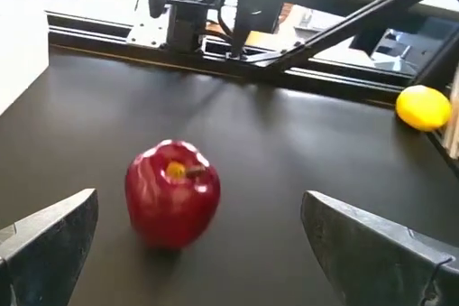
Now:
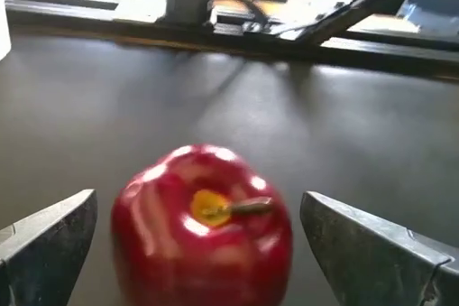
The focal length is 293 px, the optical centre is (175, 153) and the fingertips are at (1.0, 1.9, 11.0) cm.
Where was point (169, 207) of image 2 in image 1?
[156, 169]
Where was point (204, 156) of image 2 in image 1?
[179, 146]
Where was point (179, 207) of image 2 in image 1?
[161, 170]
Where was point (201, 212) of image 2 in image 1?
[172, 173]
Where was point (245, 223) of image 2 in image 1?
[192, 178]
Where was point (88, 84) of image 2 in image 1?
[107, 95]
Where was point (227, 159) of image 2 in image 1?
[192, 148]
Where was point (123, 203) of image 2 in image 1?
[133, 167]
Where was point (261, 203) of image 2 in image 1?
[201, 169]
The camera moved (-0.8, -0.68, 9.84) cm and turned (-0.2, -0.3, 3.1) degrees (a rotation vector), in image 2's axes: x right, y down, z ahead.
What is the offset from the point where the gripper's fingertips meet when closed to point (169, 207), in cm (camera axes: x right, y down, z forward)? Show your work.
Same point in image 1: (156, 169)
Lens distortion: small
Corrected for the turn = (156, 169) rotated by (0.2, 0.3, -3.1) degrees = (158, 169)
Shift in y = 169 - 207 = -38 px
Pixels from centre = 169 - 153 = 16 px
Depth = (focal length * move down - pixels from centre * move ahead) / shift = (293 * (-0.68) - 16 * 9.84) / (-38) = (-199.24 - 157.44) / (-38) = -356.68 / (-38) = 9.4 cm
Right of the camera = (x - centre x) * depth / focal length = (169 - 175) * 9.4 / 293 = -0.2 cm
Down from the camera = (y - centre y) * depth / focal length = (207 - 153) * 9.4 / 293 = 1.7 cm
From the fingertips = (right, down, depth) - fingertips = (-0.2, 1.7, 9.4) - (1.0, 1.9, 11.0) = (-1.2, -0.2, -1.6) cm
Is that point where the fingertips would close? yes
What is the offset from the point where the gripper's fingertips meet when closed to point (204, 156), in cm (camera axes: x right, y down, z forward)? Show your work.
Same point in image 1: (179, 146)
Lens distortion: small
Corrected for the turn = (179, 146) rotated by (0.2, 0.3, -3.1) degrees = (180, 145)
Shift in x = 180 - 204 = -24 px
Pixels from centre = 180 - 175 = 5 px
Depth = (focal length * move right - pixels from centre * move ahead) / shift = (293 * (-0.8) - 5 * 9.84) / (-24) = (-234.4 - 49.2) / (-24) = -283.6 / (-24) = 11.8 cm
Right of the camera = (x - centre x) * depth / focal length = (204 - 175) * 11.8 / 293 = 1.2 cm
Down from the camera = (y - centre y) * depth / focal length = (156 - 153) * 11.8 / 293 = 0.1 cm
From the fingertips = (right, down, depth) - fingertips = (1.2, 0.1, 11.8) - (1.0, 1.9, 11.0) = (0.2, -1.8, 0.8) cm
Is that point where the fingertips would close? maybe
